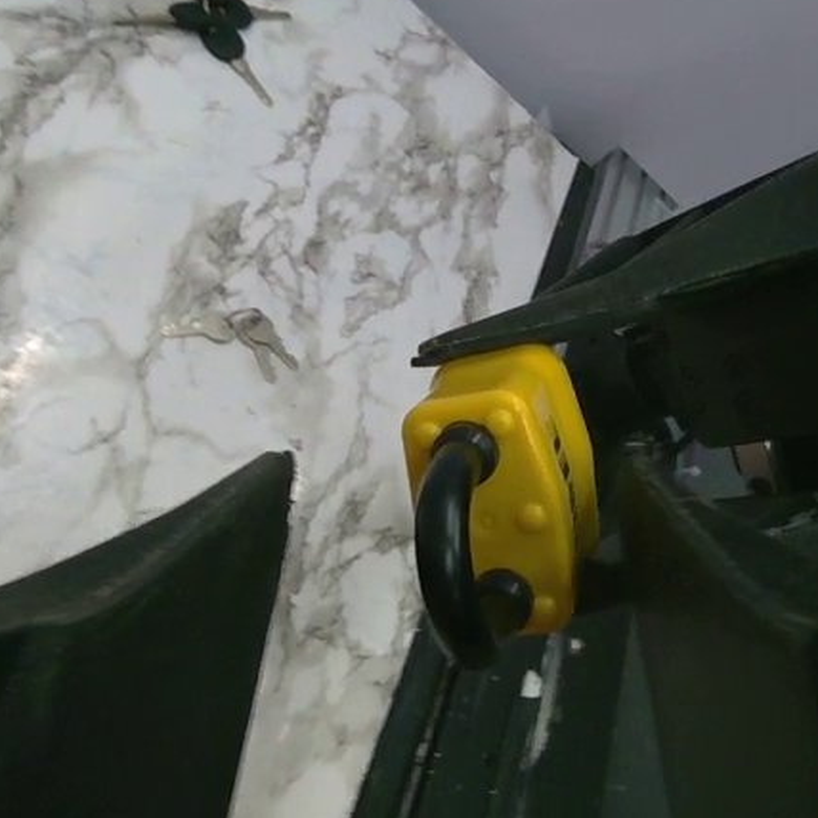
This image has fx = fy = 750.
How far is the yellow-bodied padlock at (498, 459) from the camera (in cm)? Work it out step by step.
True size: about 5.1 cm
Edges: (475, 358), (539, 631)
Apparent size = sqrt((539 - 475)^2 + (631 - 358)^2) = 280 px
Depth = focal length * true size / apparent size = 750 * 5.1 / 280 = 13.7 cm
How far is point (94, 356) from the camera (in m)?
0.36
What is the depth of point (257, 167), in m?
0.47
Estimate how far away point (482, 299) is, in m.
0.55
